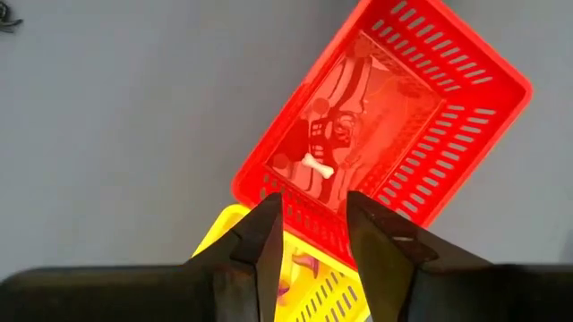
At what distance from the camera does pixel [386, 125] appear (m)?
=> 0.220 m
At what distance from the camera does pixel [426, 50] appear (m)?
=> 0.188 m
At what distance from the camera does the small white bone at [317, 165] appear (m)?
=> 0.217 m
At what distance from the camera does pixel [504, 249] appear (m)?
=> 0.248 m
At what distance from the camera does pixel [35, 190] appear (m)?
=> 0.211 m
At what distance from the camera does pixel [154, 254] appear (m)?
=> 0.226 m
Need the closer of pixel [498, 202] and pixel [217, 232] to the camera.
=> Pixel [217, 232]
